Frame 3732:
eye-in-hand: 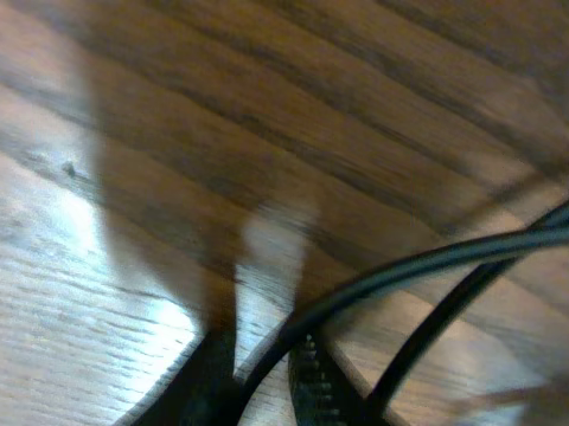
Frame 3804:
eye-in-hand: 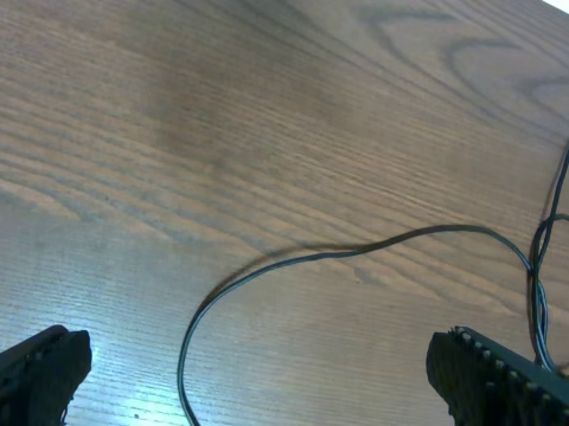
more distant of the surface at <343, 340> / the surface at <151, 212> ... the surface at <343, 340>
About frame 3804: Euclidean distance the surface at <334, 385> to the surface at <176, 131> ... 27 cm
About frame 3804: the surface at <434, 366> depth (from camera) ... 10 cm
